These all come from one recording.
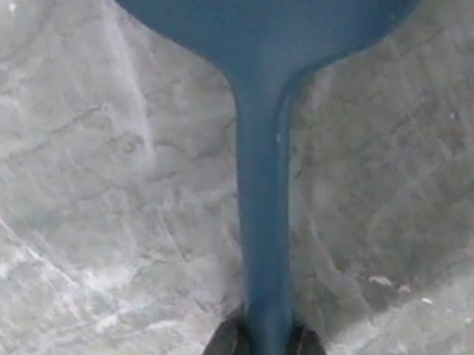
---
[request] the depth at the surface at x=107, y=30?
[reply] That's 11.2 cm.
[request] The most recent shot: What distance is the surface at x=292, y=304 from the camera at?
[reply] 13.6 cm.
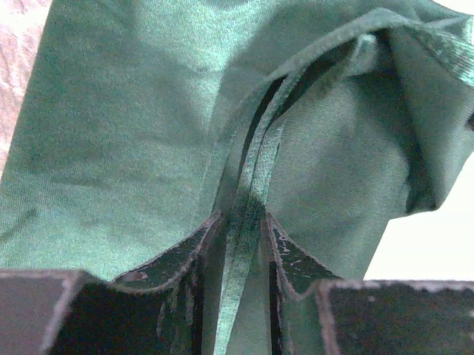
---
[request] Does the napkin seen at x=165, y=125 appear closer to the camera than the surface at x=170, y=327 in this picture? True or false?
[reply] False
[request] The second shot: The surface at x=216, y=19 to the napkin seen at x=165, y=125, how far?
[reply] Approximately 4.9 cm.
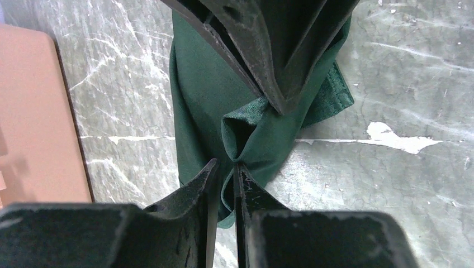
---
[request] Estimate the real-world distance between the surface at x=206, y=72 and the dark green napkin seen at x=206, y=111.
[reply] I get 3.0 cm.
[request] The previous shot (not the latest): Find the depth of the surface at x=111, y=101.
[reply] It's roughly 14.0 cm from the lens.
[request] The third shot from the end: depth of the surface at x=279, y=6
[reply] 9.8 cm.
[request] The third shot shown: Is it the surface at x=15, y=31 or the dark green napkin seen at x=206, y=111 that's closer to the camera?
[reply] The nearer one is the dark green napkin seen at x=206, y=111.
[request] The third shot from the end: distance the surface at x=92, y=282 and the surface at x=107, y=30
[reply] roughly 5.2 cm
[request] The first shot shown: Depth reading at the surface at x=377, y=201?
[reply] Looks like 12.4 cm.
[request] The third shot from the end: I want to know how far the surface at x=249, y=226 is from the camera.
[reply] It's about 12.5 cm away.
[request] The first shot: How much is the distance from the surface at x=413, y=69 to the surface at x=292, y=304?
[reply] Roughly 4.8 cm in a straight line.
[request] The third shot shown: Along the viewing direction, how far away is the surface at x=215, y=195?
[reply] Close to 12.0 cm.
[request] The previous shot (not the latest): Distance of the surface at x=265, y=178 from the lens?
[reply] That's 14.6 cm.
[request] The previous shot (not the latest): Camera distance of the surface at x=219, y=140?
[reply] Roughly 14.5 cm from the viewpoint.
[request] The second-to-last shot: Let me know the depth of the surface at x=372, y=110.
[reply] 13.8 cm.
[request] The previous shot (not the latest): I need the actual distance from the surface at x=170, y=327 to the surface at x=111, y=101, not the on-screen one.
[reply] 10.8 cm
